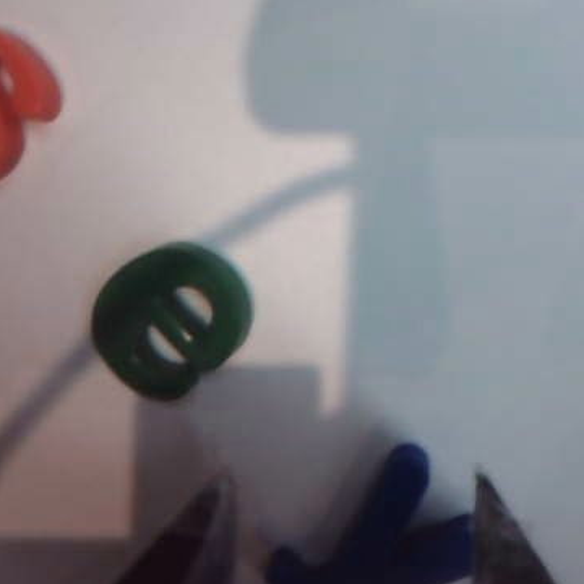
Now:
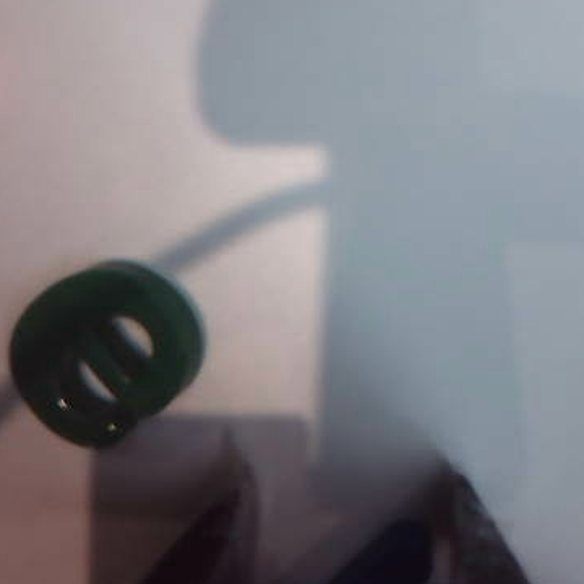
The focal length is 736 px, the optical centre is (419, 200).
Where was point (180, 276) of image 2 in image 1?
[234, 251]
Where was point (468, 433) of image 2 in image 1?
[478, 377]
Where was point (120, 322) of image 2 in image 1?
[184, 292]
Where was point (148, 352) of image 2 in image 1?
[208, 318]
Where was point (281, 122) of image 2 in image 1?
[312, 120]
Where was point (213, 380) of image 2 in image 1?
[261, 340]
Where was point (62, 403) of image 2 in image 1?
[135, 360]
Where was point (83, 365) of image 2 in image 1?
[153, 329]
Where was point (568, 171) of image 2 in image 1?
[554, 152]
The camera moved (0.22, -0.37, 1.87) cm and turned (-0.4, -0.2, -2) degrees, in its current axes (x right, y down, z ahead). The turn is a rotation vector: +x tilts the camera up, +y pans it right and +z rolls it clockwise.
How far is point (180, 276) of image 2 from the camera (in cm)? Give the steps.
In image 1: (234, 251)
Lens distortion: small
Without the rotation = (234, 251) rotated by (0.4, 0.2, 2) degrees = (235, 239)
Parallax in x = 235 − 180 = 55 px
Pixels from centre = 235 − 419 = -184 px
Depth = (focal length × move right − pixels from centre × move ahead) / parallax = (736 × 0.22 − (-184) × 1.87) / 55 = (161.92 − (-344.08)) / 55 = 506 / 55 = 9.2 cm
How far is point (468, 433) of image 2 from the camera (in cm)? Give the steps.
In image 1: (478, 377)
Lens distortion: small
Without the rotation = (478, 377) rotated by (0.4, 0.2, 2) degrees = (474, 374)
Parallax in y = 374 − 433 = -59 px
Pixels from centre = 374 − 200 = 174 px
Depth = (focal length × move down − pixels from centre × move ahead) / parallax = (736 × (-0.37) − 174 × 1.87) / (-59) = (-272.32 − 325.38) / (-59) = -597.7 / (-59) = 10.1 cm
